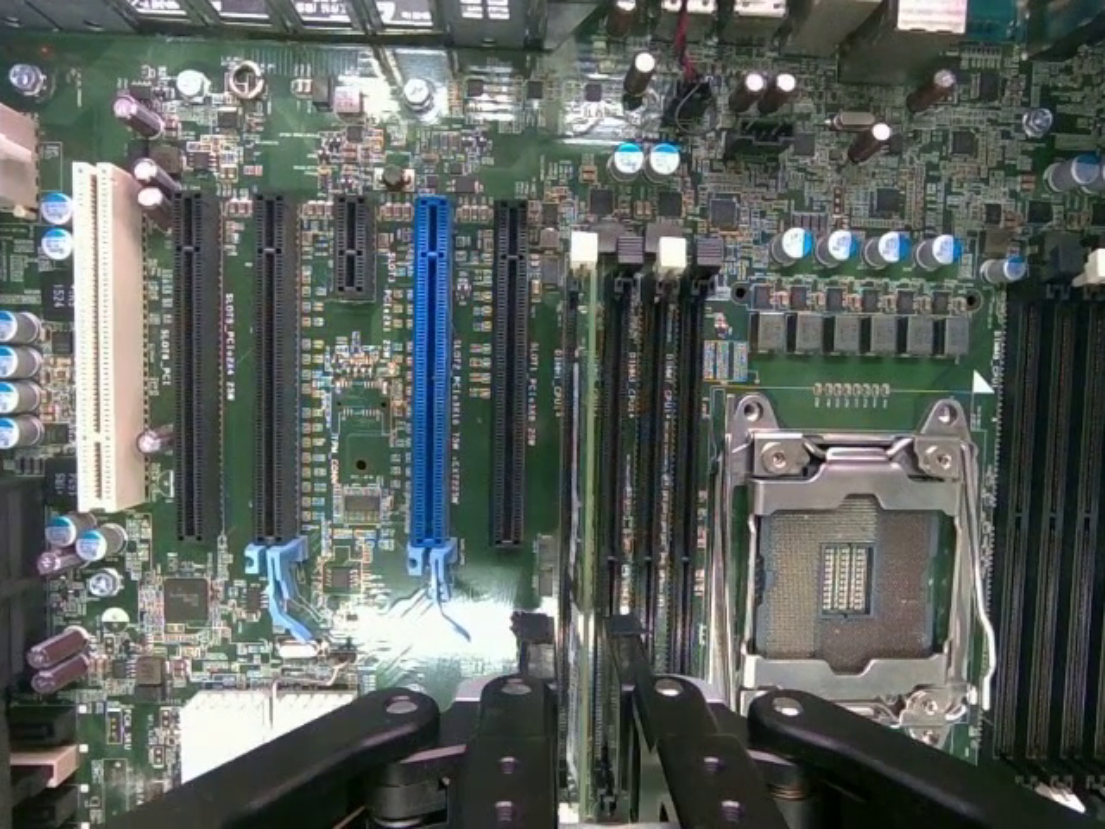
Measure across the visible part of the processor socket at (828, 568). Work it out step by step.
Real size ≈ 6.9 cm
Edges: (738, 568), (979, 568)
Size in the image = 979 - 738 = 241 px
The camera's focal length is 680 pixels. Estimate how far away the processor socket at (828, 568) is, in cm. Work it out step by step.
Distance = focal length * real size / size in the image = 680 * 6.9 / 241 = 19.5 cm
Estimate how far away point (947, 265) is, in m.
0.184
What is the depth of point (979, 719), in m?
0.199
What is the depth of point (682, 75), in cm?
16.8
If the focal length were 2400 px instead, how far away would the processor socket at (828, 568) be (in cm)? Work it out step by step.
Distance = focal length * real size / size in the image = 2400 * 6.9 / 241 = 68.7 cm
